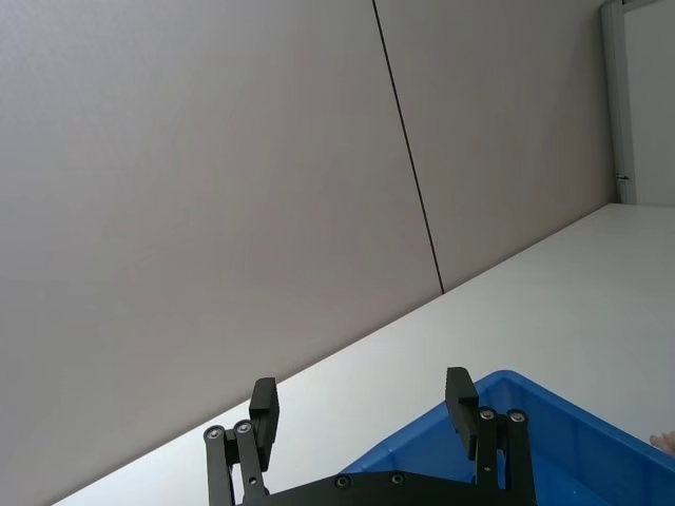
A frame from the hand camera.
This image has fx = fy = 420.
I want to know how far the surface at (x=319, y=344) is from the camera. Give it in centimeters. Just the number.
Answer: 57.9
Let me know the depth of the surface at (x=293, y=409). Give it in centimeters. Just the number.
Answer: 49.3
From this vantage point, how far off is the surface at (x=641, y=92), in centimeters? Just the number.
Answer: 69.2
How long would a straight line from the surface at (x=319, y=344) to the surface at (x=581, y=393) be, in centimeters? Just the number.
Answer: 31.9
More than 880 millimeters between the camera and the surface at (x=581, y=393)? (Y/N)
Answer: N
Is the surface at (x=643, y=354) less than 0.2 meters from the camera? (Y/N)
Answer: N
